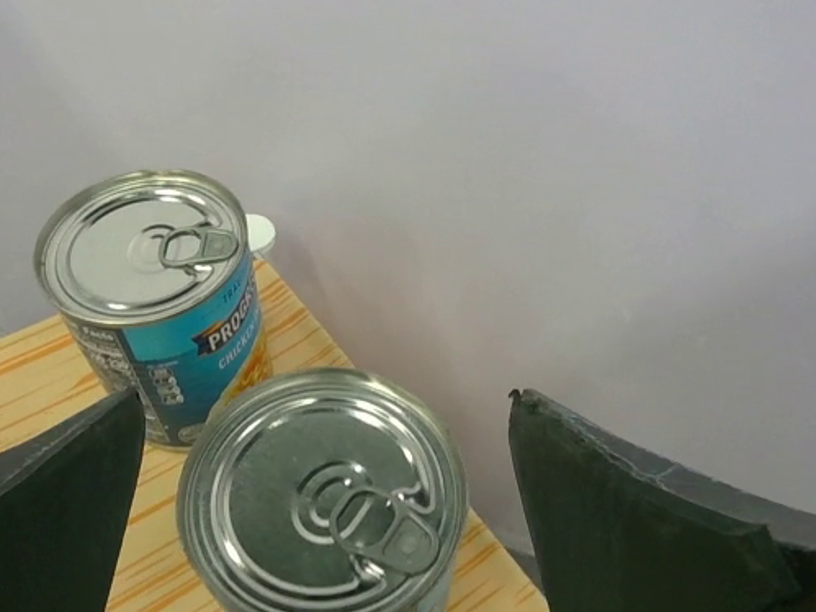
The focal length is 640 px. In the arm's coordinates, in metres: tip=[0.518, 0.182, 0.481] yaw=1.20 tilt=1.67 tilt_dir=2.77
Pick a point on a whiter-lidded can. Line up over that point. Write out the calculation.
Whiter-lidded can: pixel (322, 498)
Going straight down, the gripper lands at: (320, 519)
Error right in the picture ≈ 0.000 m
Error up in the picture ≈ 0.008 m
Picture right, in the arm's axes = (cos(yaw), sin(yaw)) = (cos(1.20), sin(1.20)) = (0.362, 0.932)
Picture up, in the arm's axes = (-sin(yaw), cos(yaw)) = (-0.932, 0.362)
Move = error right × picture right + error up × picture up = 0.000 × (0.362, 0.932) + 0.008 × (-0.932, 0.362) = (-0.007, 0.003) m
Goal = tip + move = (0.518, 0.182) + (-0.007, 0.003) = (0.511, 0.185) m
Length of the move = √((-0.007)² + 0.003²) = 0.008 m
Lined up before moving (within 0.02 m)? 0.008 < 0.02, so yes
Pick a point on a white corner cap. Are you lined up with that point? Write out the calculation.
White corner cap: pixel (260, 228)
Going straight down, the gripper lands at: (320, 519)
Error right in the picture ≈ -0.039 m
Error up in the picture ≈ 0.250 m
Picture right, in the arm's axes = (cos(yaw), sin(yaw)) = (cos(1.20), sin(1.20)) = (0.362, 0.932)
Picture up, in the arm's axes = (-sin(yaw), cos(yaw)) = (-0.932, 0.362)
Move = error right × picture right + error up × picture up = -0.039 × (0.362, 0.932) + 0.250 × (-0.932, 0.362) = (-0.247, 0.054) m
Goal = tip + move = (0.518, 0.182) + (-0.247, 0.054) = (0.271, 0.236) m
Length of the move = √((-0.247)² + 0.054²) = 0.253 m
Lined up (within 0.02 m)? 0.253 ≥ 0.02, so no
